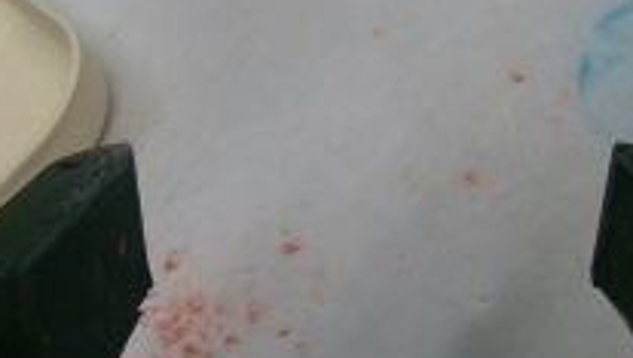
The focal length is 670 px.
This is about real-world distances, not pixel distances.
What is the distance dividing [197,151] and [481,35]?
3.23 inches

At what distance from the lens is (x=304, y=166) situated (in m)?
0.171

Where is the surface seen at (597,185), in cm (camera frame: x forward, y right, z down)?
(14.3, 6.2, 0.1)

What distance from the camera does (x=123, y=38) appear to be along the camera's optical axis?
0.721 ft

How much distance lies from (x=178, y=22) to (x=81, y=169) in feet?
0.405

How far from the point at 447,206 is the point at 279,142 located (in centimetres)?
5.0

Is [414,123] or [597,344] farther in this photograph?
[414,123]

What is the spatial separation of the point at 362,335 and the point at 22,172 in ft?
0.329

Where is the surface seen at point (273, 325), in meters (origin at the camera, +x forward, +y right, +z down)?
(0.152, -0.010, 0.034)

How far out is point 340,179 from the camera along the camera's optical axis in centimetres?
16.6

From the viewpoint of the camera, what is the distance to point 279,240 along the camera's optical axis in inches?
6.42

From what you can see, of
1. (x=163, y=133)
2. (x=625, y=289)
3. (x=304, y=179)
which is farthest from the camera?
(x=163, y=133)

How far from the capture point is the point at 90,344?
3.47 inches

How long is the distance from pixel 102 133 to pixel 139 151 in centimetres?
1.7

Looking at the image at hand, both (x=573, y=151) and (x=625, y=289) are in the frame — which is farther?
(x=573, y=151)

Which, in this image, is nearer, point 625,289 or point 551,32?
point 625,289

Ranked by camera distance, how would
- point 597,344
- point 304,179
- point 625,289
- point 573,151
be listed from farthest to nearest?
1. point 304,179
2. point 573,151
3. point 597,344
4. point 625,289

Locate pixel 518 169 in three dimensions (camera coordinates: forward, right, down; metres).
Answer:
(0.151, 0.046, -0.002)

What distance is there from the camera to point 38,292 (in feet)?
0.248

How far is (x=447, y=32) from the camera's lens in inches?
6.99

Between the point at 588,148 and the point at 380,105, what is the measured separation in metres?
0.052

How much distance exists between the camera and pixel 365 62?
0.181m

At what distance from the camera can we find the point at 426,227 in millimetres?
152
